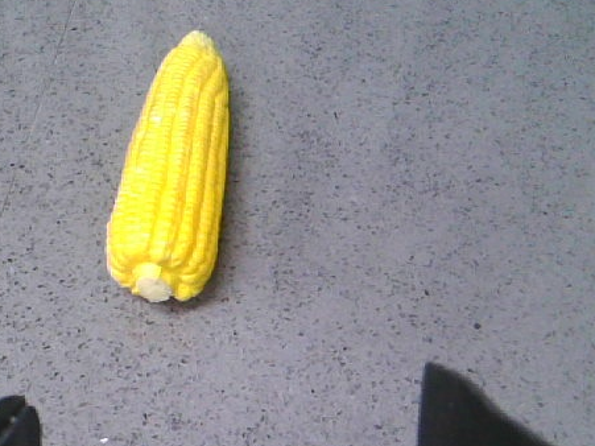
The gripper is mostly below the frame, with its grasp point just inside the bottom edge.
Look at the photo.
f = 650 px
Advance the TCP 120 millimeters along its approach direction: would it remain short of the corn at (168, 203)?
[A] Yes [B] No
A
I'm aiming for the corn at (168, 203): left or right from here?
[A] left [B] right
A
